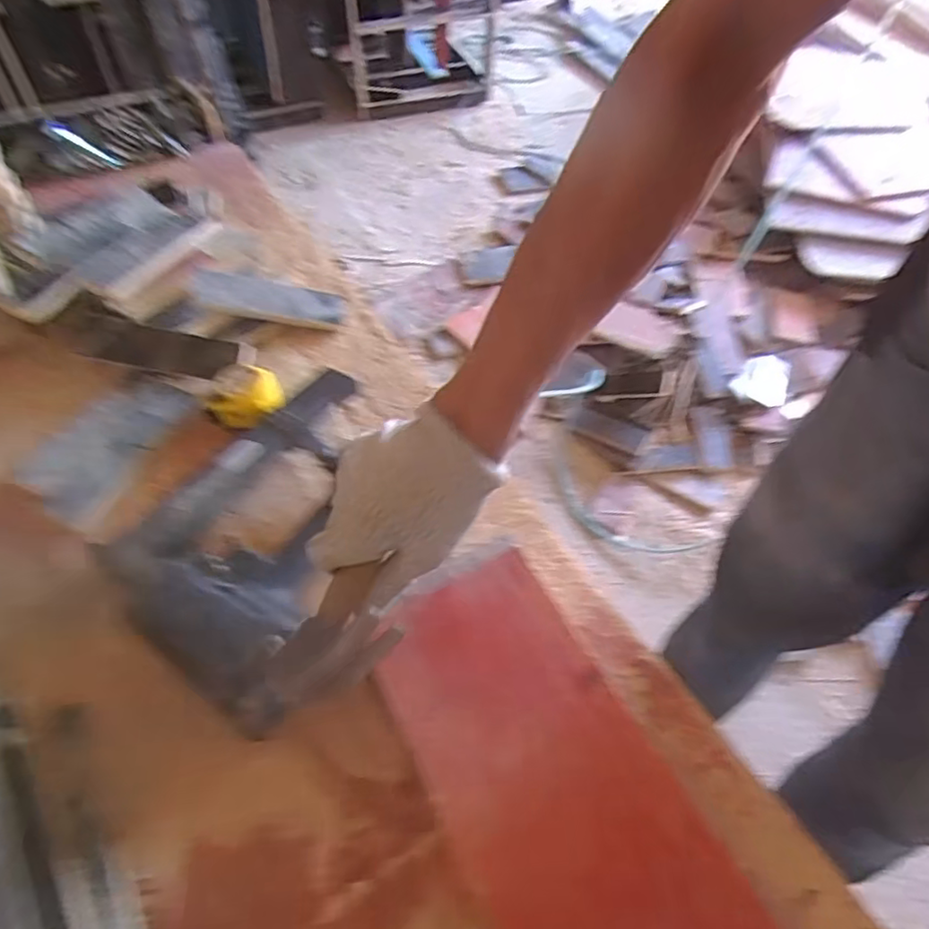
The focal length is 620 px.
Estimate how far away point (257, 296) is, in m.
0.70
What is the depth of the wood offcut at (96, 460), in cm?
61.3
